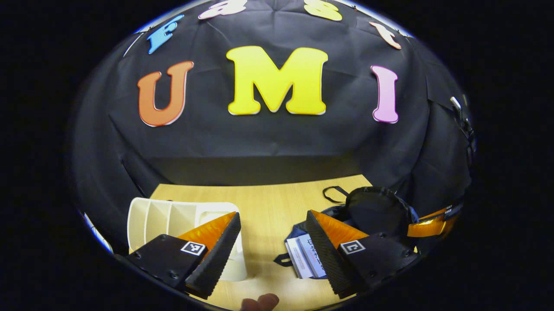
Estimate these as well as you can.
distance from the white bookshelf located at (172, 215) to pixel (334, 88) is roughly 25 in
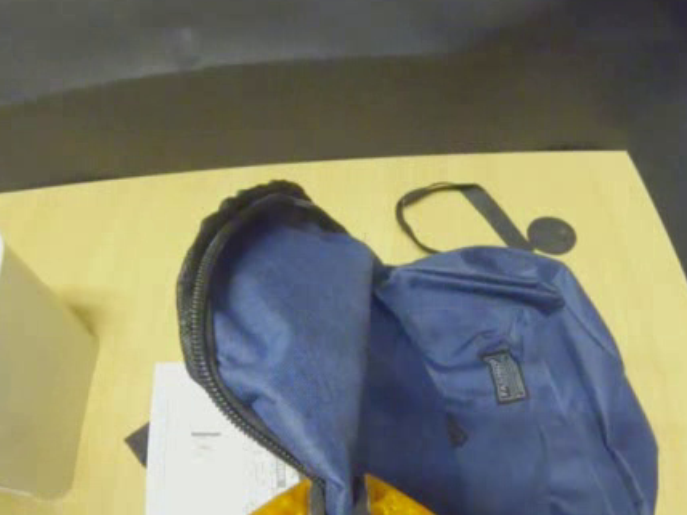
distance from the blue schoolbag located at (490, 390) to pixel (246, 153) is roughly 19 in
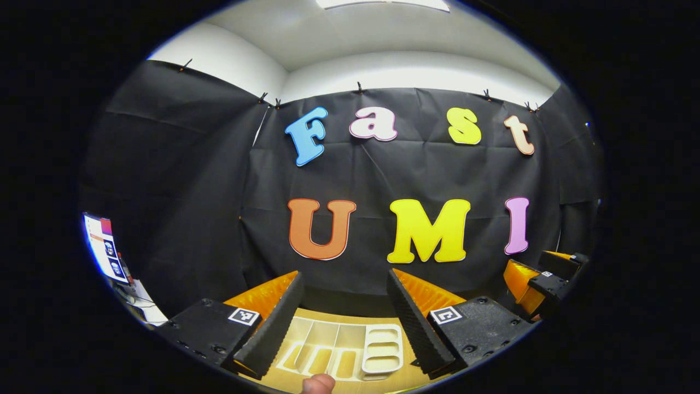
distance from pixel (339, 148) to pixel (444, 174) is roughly 18 in
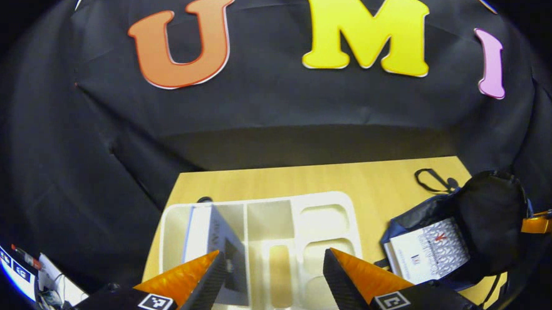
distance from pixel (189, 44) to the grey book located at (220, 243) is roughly 18 in
